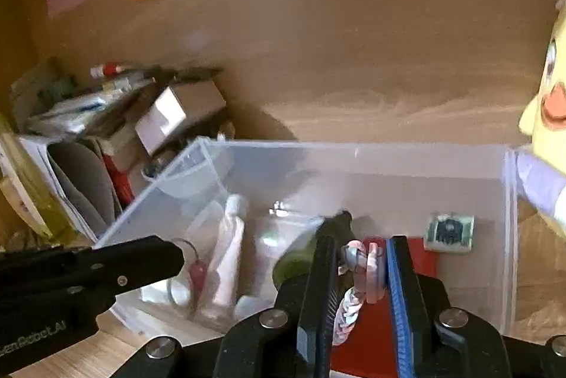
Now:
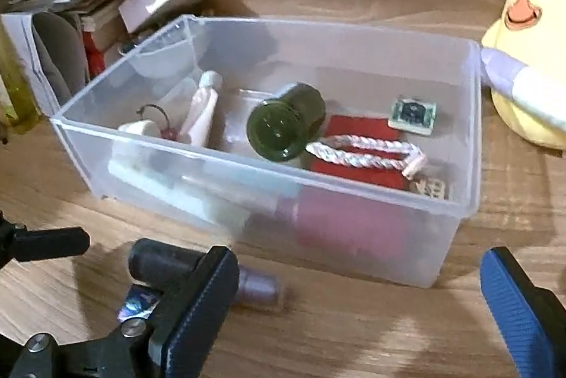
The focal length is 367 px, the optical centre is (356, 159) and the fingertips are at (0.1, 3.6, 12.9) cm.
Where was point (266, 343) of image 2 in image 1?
out of view
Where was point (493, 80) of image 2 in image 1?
[533, 200]
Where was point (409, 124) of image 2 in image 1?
[446, 245]
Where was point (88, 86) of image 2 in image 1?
[119, 218]
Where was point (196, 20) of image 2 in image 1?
[212, 144]
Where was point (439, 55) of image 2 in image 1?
[473, 163]
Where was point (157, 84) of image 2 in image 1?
[185, 203]
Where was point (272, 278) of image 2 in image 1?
out of view
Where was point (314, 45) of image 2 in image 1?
[341, 157]
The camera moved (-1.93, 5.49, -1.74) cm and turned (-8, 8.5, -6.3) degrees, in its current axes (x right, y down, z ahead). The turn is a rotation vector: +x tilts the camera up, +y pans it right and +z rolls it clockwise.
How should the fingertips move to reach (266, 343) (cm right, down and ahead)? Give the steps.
Same point in image 1: out of view, so can't triangulate
Estimated depth ≈ 16.3 cm
Right of the camera ≈ -4.5 cm
Down from the camera ≈ 9.2 cm
From the fingertips = (right, down, depth) − fingertips = (-4.5, 9.2, 16.3) − (0.1, 3.6, 12.9) = (-4.6, 5.6, 3.4) cm
Between the fingers? no
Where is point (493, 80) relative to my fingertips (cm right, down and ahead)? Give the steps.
Same point in image 1: (533, 200)
Lens distortion: too large to triangulate
Estimated depth ≈ 21.8 cm
Right of the camera ≈ 8.8 cm
Down from the camera ≈ -5.0 cm
From the fingertips = (right, down, depth) − fingertips = (8.8, -5.0, 21.8) − (0.1, 3.6, 12.9) = (8.7, -8.6, 8.9) cm
Between the fingers? no
